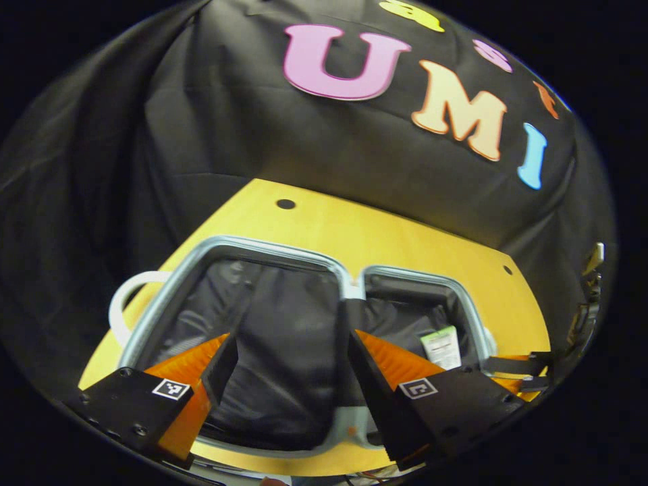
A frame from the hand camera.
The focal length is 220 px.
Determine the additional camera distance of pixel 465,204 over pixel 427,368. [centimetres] 52.2 centimeters
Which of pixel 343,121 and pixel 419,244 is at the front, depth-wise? pixel 343,121
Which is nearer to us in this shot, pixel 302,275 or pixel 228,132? pixel 302,275
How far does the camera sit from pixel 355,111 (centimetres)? 46.2 centimeters
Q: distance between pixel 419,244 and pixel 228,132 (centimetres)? 64.6 centimeters
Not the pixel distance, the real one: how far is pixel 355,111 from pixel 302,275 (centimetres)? 48.1 centimeters
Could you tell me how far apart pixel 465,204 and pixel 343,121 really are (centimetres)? 48.7 centimeters
